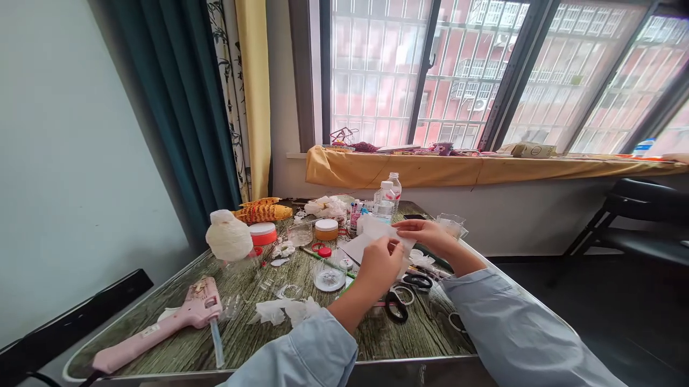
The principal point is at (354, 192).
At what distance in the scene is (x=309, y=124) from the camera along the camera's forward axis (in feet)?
2.330

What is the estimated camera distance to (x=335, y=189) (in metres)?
0.837

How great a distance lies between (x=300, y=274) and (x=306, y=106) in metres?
0.760

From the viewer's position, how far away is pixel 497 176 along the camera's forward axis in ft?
2.901

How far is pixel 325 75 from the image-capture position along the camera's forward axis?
1.124 metres

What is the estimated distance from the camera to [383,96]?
136.8cm

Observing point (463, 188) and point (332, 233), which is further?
point (463, 188)

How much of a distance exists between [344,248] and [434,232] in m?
0.243

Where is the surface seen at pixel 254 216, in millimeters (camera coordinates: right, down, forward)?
(-287, 92, 491)

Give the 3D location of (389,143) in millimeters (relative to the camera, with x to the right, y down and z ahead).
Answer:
(315, -586, 1534)

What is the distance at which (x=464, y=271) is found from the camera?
0.285 meters

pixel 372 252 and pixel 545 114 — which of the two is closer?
pixel 372 252

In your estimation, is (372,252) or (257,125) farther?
(257,125)

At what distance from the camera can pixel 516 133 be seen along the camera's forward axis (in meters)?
1.779

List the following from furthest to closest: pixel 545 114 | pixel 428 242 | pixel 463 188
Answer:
pixel 545 114 → pixel 463 188 → pixel 428 242

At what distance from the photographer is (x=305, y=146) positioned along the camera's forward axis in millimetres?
751

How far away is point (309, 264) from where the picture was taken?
398 millimetres

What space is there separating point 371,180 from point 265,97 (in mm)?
555

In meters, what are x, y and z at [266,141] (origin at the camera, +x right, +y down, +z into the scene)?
(-0.331, -0.255, 0.642)

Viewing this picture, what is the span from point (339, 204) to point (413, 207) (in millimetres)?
418

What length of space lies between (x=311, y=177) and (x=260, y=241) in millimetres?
346

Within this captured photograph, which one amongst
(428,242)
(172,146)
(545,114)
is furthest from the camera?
(545,114)

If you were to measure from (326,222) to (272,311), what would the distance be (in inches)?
11.08
